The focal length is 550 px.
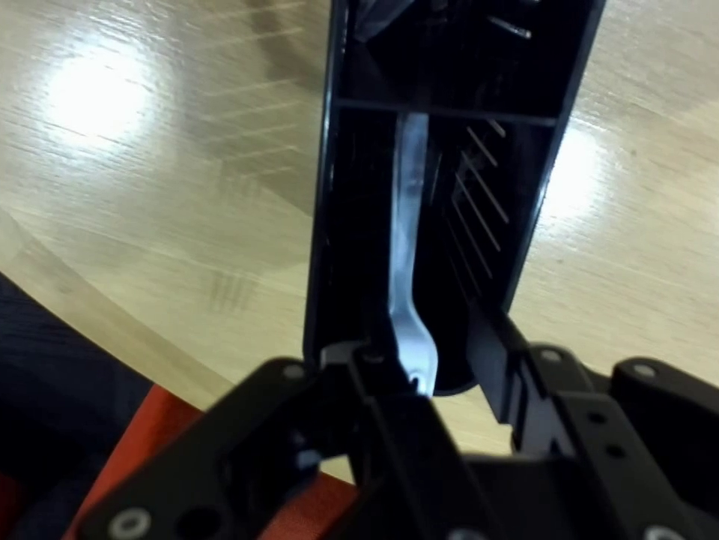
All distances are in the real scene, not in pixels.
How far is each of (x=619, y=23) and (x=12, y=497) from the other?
1.05 metres

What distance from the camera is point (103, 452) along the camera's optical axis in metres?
1.09

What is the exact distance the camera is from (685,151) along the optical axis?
0.26m

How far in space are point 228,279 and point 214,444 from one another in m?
0.19

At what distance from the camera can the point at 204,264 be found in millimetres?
270

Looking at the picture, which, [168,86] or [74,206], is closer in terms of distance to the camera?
[168,86]

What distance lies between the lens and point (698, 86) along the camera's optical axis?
24.3cm

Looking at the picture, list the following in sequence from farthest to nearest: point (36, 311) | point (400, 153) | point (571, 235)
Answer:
point (36, 311) → point (571, 235) → point (400, 153)

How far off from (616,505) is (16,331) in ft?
3.46

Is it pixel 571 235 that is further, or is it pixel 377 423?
pixel 571 235

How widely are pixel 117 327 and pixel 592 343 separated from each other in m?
0.26

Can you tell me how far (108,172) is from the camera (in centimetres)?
24.2

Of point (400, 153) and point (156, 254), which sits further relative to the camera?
point (156, 254)

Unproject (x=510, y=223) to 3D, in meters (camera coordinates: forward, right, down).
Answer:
(0.157, 0.042, -0.013)

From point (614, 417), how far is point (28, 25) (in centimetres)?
24.0

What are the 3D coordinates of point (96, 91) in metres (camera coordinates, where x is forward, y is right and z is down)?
(0.224, -0.110, -0.075)

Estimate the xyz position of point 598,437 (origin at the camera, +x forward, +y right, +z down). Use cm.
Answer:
(9.4, 3.9, 2.8)

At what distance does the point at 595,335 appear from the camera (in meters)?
0.31

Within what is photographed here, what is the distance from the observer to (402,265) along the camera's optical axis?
0.577 ft

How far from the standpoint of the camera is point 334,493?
1.888 feet

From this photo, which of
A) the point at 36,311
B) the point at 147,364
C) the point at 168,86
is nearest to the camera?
the point at 168,86

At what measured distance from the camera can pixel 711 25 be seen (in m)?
0.23

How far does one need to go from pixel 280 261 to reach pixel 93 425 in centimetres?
96.5
